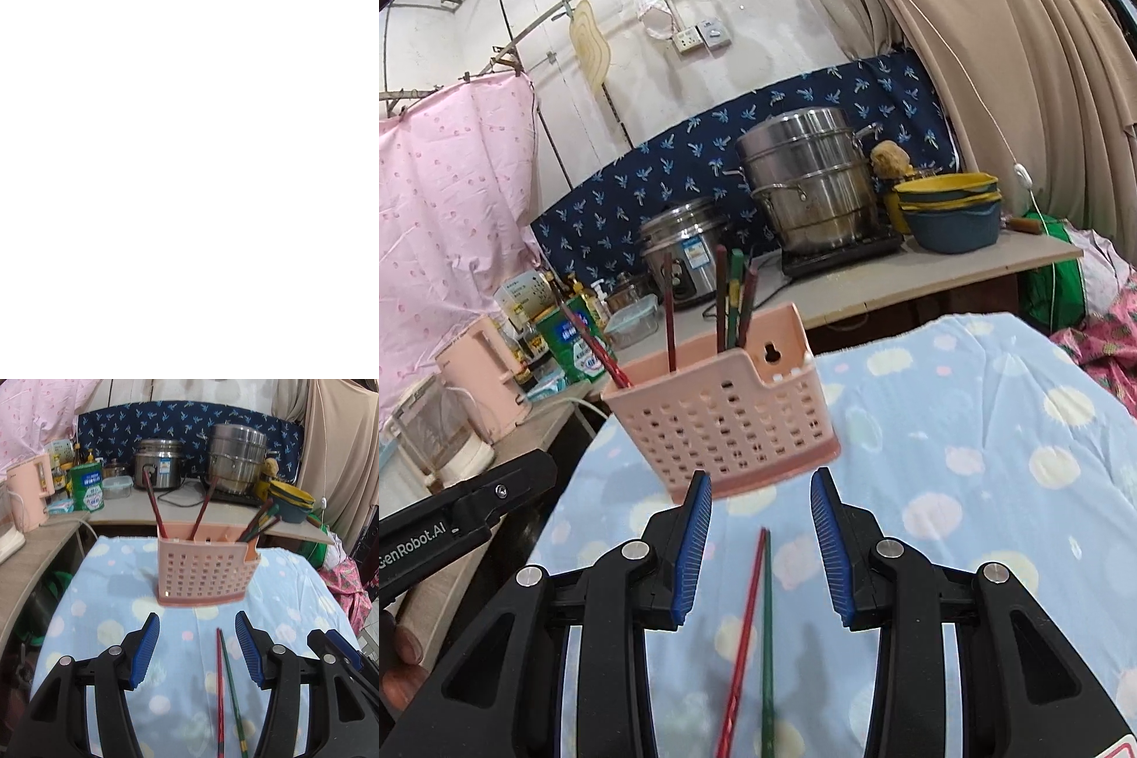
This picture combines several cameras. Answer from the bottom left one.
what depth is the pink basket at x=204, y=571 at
I'd say 29.5 cm.

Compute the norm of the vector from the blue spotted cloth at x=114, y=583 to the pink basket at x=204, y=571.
Roughly 19.8 cm in a straight line.

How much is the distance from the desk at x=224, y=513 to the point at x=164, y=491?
Looks like 33.4 cm.

